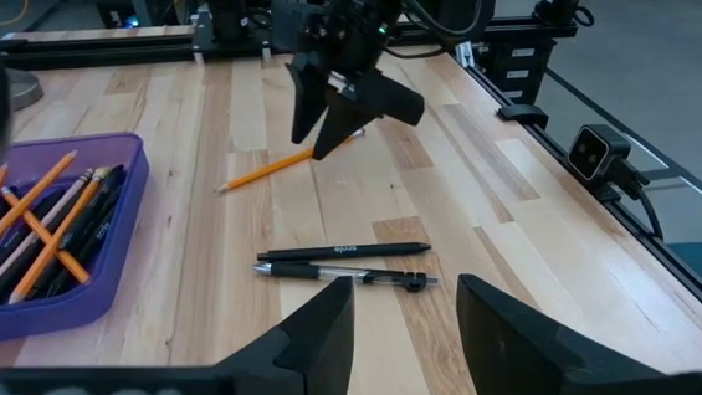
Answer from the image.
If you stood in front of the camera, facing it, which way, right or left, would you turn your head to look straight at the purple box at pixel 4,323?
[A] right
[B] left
A
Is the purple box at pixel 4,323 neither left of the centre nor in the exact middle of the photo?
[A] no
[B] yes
A
